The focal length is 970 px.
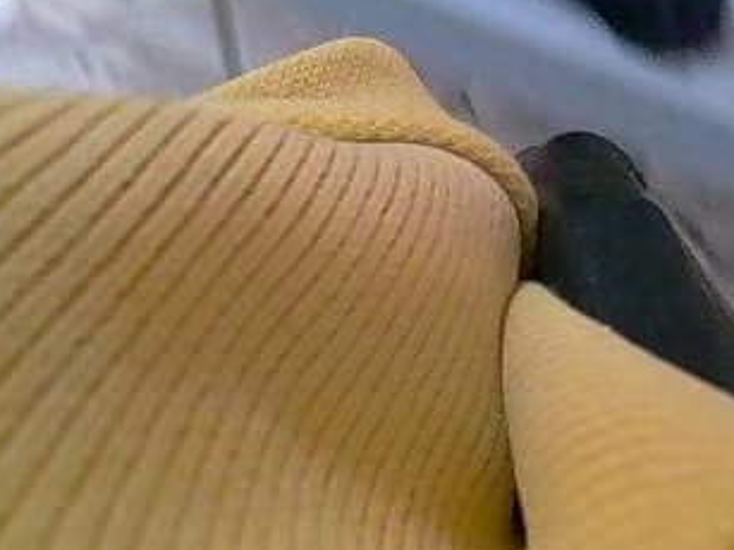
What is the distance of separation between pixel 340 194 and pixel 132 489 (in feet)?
0.081

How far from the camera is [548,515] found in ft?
0.232

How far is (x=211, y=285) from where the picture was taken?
0.073 metres

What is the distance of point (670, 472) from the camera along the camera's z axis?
0.214ft

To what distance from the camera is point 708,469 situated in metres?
0.064

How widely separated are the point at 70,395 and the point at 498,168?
37 millimetres

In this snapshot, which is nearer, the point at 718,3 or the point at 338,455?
the point at 338,455

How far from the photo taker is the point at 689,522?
62mm

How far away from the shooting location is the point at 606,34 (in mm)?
543

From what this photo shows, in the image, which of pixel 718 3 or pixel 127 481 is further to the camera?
pixel 718 3

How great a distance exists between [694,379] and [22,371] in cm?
4.7

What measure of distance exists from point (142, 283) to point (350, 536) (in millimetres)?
23

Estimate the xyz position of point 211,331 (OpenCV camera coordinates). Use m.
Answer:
(-0.011, 0.004, 0.072)

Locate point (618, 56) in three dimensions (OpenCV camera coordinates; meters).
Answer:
(0.142, -0.123, 0.529)

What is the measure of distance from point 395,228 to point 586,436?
0.021 metres

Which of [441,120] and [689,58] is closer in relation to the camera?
[441,120]

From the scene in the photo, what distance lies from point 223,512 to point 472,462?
21 mm

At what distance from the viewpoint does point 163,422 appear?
6.8 cm

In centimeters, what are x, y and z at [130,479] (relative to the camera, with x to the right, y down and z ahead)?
(-1.5, 1.3, 6.5)

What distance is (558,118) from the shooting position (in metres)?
0.526

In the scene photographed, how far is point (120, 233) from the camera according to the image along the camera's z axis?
0.231 feet
